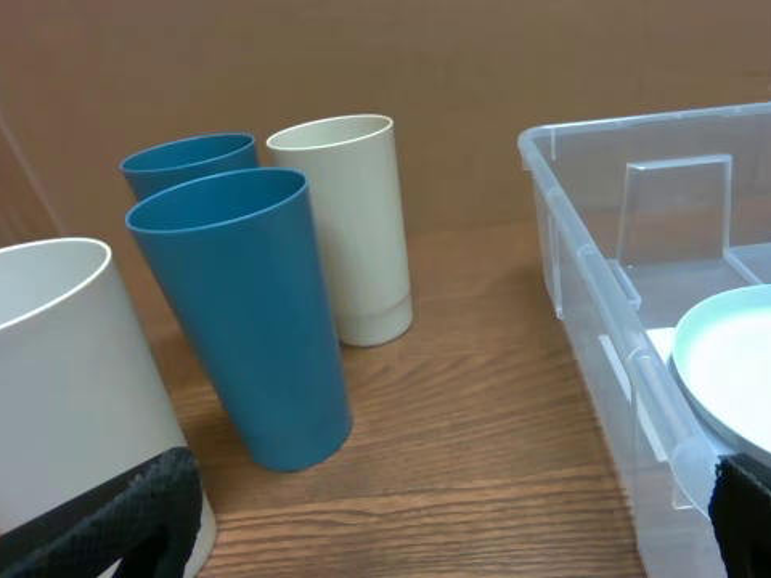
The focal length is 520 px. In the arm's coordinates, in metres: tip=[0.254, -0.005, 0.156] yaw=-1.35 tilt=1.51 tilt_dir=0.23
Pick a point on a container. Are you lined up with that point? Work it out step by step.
Container: at (707, 201)
Where the gripper would land if lowered vertically: below the picture
Offset right in the picture ≈ 0.204 m
Offset up in the picture ≈ 0.361 m
Picture right, in the arm's axes = (cos(yaw), sin(yaw)) = (cos(-1.35), sin(-1.35)) = (0.219, -0.976)
Picture up, in the arm's axes = (-sin(yaw), cos(yaw)) = (0.976, 0.219)
Move = offset right × picture right + offset up × picture up = 0.204 × (0.219, -0.976) + 0.361 × (0.976, 0.219) = (0.397, -0.120) m
Target = tip + move = (0.254, -0.005) + (0.397, -0.120) = (0.651, -0.125) m
Length of the move = √(0.397² + (-0.120)²) = 0.415 m
Lined up (within 0.02 m)? 0.415 ≥ 0.02, so no
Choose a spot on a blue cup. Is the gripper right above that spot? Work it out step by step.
Blue cup: at (222, 230)
Where the gripper would land if lowered vertically: below the picture
Offset right in the picture ≈ -0.106 m
Offset up in the picture ≈ 0.147 m
Picture right, in the arm's axes = (cos(yaw), sin(yaw)) = (cos(-1.35), sin(-1.35)) = (0.219, -0.976)
Picture up, in the arm's axes = (-sin(yaw), cos(yaw)) = (0.976, 0.219)
Move = offset right × picture right + offset up × picture up = -0.106 × (0.219, -0.976) + 0.147 × (0.976, 0.219) = (0.120, 0.136) m
Target = tip + move = (0.254, -0.005) + (0.120, 0.136) = (0.374, 0.131) m
Length of the move = √(0.120² + 0.136²) = 0.181 m
Lined up (within 0.02 m)? 0.181 ≥ 0.02, so no
